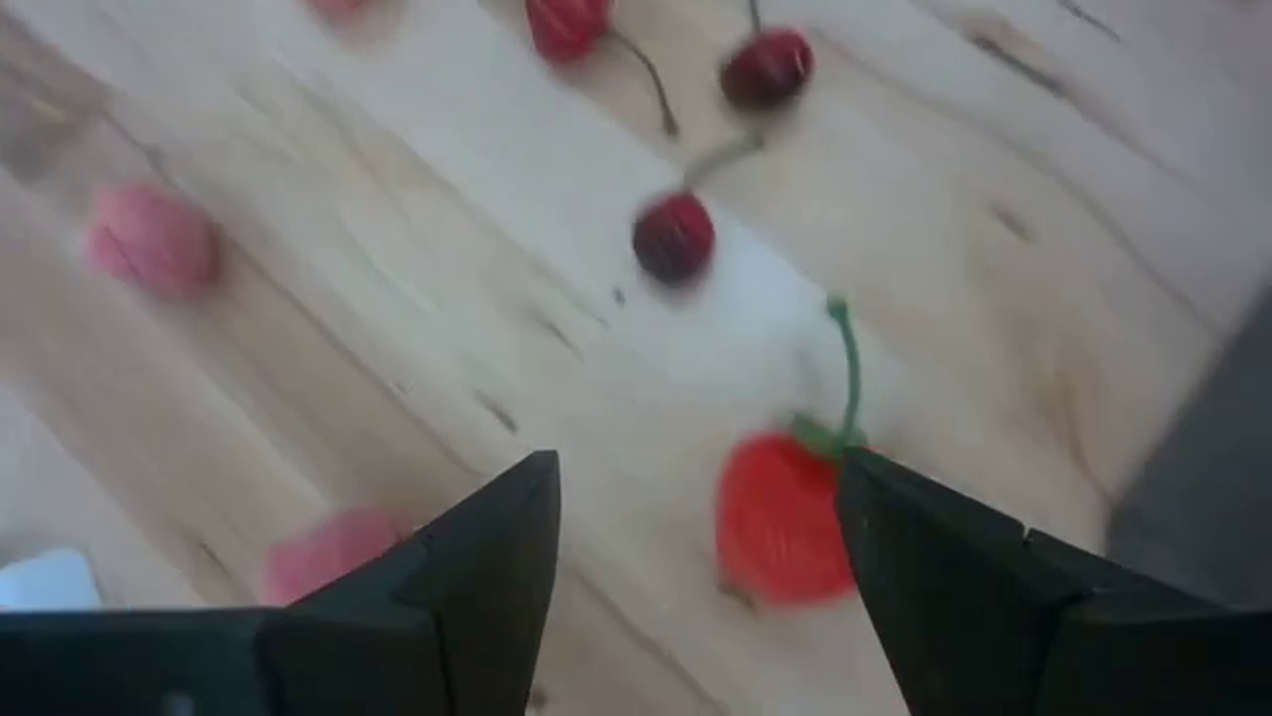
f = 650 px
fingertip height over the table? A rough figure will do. around 2 in
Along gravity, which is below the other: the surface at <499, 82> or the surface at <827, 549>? the surface at <499, 82>
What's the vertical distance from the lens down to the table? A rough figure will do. around 7 in
